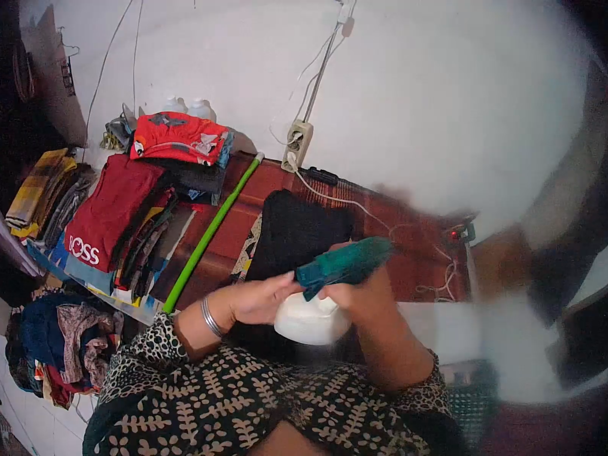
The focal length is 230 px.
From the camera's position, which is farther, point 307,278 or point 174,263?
point 174,263

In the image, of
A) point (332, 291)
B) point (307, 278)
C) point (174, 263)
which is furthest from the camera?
point (174, 263)

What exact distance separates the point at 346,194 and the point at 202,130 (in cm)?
53.1

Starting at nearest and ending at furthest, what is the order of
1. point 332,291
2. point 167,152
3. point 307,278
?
point 307,278 < point 332,291 < point 167,152

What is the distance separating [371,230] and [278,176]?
37.3cm

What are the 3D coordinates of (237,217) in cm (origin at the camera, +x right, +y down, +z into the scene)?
(-19.7, -3.2, 67.5)

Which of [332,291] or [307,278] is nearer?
[307,278]

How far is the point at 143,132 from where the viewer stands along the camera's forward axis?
0.463 metres

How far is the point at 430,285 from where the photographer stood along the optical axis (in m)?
0.678

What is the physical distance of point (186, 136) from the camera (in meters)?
0.516

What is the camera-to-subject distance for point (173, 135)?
0.498 meters

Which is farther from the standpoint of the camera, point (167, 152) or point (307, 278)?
point (167, 152)

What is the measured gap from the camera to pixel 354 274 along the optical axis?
193mm

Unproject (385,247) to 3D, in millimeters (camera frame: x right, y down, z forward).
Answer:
(76, 18, 208)

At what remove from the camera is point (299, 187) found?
800mm

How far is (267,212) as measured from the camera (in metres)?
0.557

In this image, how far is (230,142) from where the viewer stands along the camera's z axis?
2.035ft

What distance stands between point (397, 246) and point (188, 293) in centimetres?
65.2

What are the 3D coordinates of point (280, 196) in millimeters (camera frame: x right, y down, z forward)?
(-58, -78, 580)

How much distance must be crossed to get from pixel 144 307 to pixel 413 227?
895 mm

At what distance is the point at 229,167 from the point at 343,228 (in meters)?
0.490

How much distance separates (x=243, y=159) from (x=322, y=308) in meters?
0.714

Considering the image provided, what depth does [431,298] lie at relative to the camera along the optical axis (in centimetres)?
63.5
